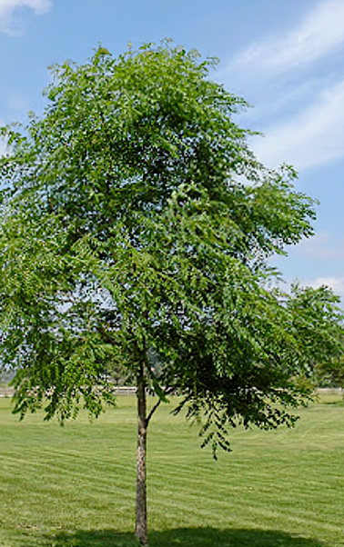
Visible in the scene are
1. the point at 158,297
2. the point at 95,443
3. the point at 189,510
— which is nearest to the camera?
the point at 158,297

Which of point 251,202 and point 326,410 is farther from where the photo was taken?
point 326,410

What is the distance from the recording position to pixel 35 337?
12.5 metres

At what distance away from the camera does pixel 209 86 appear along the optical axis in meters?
13.4

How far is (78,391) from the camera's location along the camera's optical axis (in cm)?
1262

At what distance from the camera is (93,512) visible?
1874 centimetres

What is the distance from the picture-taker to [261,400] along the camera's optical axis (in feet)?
44.8

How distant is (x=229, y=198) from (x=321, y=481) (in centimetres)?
1451

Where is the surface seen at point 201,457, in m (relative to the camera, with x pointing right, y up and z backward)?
(1.07, -6.66, -29.98)

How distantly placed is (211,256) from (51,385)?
323cm

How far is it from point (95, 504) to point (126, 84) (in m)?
10.9

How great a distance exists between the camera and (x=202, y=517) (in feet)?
61.3

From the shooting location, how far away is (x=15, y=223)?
521 inches

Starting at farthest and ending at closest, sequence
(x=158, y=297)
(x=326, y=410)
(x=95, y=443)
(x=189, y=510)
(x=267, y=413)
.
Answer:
(x=326, y=410), (x=95, y=443), (x=189, y=510), (x=267, y=413), (x=158, y=297)

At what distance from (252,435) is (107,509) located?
75.6 feet

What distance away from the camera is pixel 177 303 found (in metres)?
12.6

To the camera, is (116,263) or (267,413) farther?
(267,413)

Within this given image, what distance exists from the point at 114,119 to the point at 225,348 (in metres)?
3.96

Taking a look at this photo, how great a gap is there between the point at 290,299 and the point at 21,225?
4400 millimetres

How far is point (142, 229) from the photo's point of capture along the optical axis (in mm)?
12846

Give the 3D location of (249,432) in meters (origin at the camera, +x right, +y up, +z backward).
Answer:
(4.06, -8.28, -43.34)

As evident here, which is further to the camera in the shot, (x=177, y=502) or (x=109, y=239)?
(x=177, y=502)

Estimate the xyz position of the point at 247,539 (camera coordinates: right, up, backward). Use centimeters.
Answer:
(151, -530, -1651)
